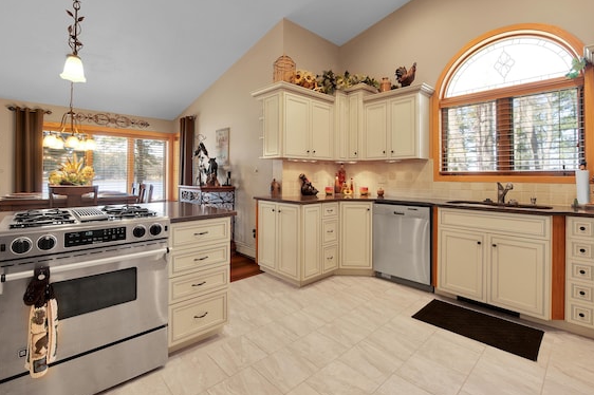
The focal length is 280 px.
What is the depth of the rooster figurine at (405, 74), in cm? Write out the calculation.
Edge pixels: (415, 62), (400, 86)
Real size ≈ 35.6 cm
Size in pixels = √((415 - 400)² + (86 - 62)²) = 28 px
Depth = focal length × real size / size in pixels = 280 × 35.6 / 28 = 356.0 cm
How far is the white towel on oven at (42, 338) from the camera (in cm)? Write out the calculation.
Edge pixels: (48, 300), (43, 375)
Real size ≈ 34.5 cm
Size in pixels = √((48 - 43)² + (375 - 300)²) = 75 px
Depth = focal length × real size / size in pixels = 280 × 34.5 / 75 = 128.8 cm
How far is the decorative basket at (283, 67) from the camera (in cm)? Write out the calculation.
Edge pixels: (284, 55), (284, 82)
Real size ≈ 34.6 cm
Size in pixels = 82 - 55 = 27 px
Depth = focal length × real size / size in pixels = 280 × 34.6 / 27 = 358.8 cm
